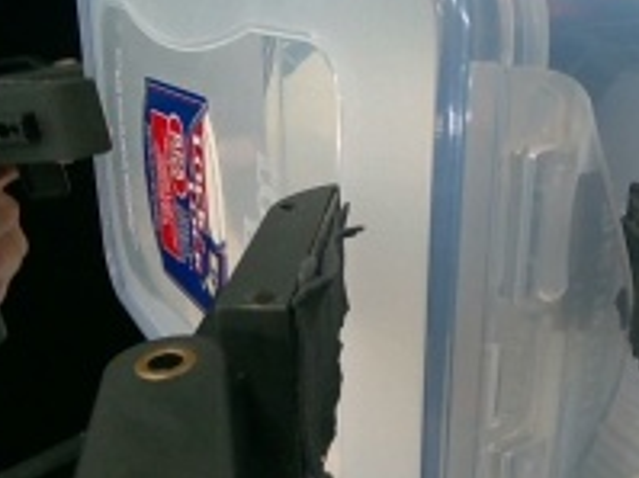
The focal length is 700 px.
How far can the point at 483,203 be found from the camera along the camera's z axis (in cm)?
7.9

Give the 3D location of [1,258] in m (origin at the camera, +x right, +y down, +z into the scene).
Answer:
(-0.134, 0.008, 0.322)

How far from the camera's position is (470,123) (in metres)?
0.076

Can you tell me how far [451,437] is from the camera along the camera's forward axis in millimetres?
88

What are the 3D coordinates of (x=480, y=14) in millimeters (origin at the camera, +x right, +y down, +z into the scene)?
(18, -25, 74)

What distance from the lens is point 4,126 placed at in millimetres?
226

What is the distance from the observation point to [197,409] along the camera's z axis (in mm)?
61

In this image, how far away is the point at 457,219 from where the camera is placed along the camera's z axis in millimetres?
80

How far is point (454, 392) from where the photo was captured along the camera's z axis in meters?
0.087

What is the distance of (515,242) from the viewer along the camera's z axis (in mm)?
82

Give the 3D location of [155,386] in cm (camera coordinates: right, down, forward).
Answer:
(-1.4, 1.3, 6.5)

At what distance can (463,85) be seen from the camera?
75mm
